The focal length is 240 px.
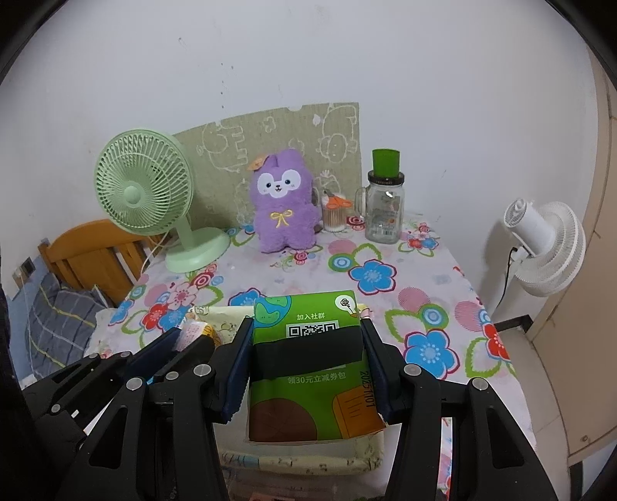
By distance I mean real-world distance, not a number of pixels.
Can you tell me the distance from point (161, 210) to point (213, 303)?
0.616ft

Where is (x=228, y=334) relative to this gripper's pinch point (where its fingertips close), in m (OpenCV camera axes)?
(-0.090, 0.044, 0.125)

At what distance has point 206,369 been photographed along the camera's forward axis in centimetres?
7.4

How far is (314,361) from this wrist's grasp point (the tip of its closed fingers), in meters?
0.040

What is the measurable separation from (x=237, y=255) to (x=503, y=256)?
0.868 metres

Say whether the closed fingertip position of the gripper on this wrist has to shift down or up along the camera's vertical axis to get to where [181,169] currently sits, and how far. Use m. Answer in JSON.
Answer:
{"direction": "up", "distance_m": 0.194}

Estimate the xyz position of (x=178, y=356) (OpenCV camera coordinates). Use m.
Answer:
(-0.073, 0.053, 0.114)

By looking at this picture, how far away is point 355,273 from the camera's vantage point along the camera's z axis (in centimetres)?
40.6

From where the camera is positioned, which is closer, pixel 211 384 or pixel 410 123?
pixel 211 384

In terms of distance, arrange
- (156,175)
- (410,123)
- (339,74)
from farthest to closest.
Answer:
(410,123)
(339,74)
(156,175)

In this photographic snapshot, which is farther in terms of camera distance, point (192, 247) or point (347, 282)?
point (192, 247)

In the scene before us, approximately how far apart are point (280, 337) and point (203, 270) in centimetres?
42.2

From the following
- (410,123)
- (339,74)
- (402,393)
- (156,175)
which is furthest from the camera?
(410,123)

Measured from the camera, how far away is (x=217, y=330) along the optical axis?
0.253 m

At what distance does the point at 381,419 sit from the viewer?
0.071m

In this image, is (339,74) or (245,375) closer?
(245,375)

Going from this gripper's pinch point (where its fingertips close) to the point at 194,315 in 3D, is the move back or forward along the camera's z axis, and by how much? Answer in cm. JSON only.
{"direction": "forward", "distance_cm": 11.0}

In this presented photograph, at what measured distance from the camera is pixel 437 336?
27.7 cm

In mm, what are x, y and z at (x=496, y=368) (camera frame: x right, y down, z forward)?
(248, 137, 214)

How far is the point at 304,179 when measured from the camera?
1.510 feet

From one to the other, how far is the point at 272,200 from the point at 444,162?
1.416ft

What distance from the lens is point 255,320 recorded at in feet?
0.351

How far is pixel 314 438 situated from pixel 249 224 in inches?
23.00

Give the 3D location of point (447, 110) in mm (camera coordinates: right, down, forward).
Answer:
(334, -364, 400)

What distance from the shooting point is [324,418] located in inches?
2.88

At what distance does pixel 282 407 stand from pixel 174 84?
0.638 meters

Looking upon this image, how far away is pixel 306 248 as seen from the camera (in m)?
0.477
